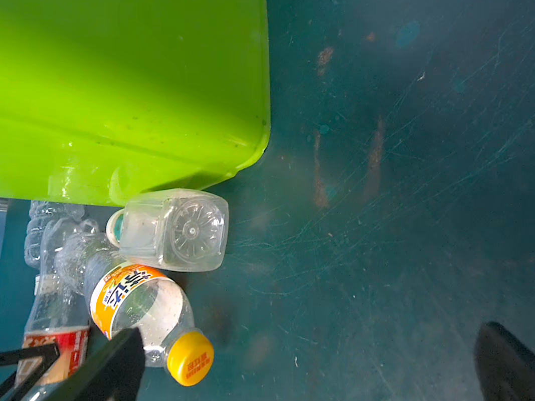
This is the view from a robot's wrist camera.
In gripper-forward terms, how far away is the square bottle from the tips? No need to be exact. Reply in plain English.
Estimated 14 cm.
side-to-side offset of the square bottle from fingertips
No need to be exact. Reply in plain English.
My estimate is 9 cm to the left.
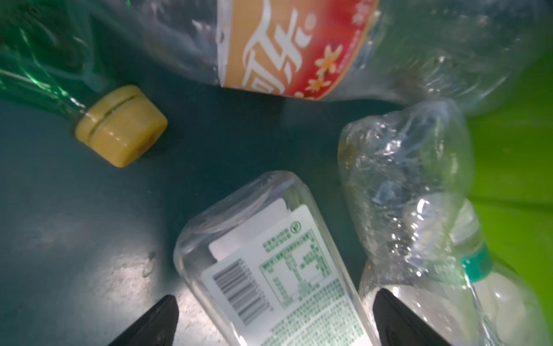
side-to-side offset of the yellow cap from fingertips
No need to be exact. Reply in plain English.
My estimate is 6 cm to the left.
